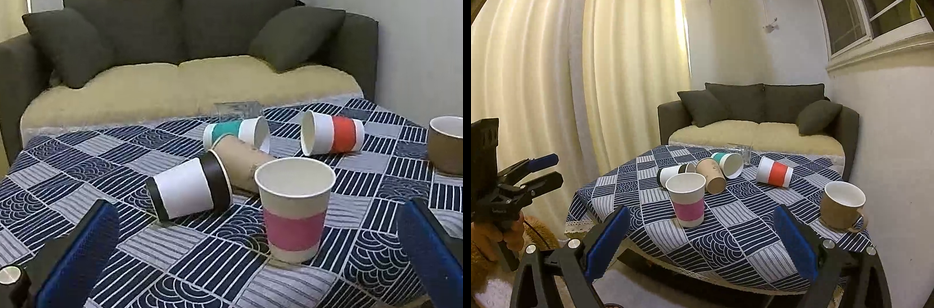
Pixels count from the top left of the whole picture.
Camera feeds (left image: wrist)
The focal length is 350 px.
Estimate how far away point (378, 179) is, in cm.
47.3
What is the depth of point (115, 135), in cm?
64.7
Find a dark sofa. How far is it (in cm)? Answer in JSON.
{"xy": [180, 56], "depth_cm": 149.4}
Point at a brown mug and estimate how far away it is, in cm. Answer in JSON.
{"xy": [459, 145], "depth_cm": 44.5}
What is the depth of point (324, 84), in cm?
113.7
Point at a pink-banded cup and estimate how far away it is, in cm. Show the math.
Location: (296, 208)
Opposite edges: (263, 217), (329, 203)
Size in pixels = √((329 − 263)² + (217 − 203)²) = 67 px
Real size ≈ 6.2 cm
Depth = focal length × real size ÷ size in pixels = 350 × 6.2 ÷ 67 = 32.4 cm
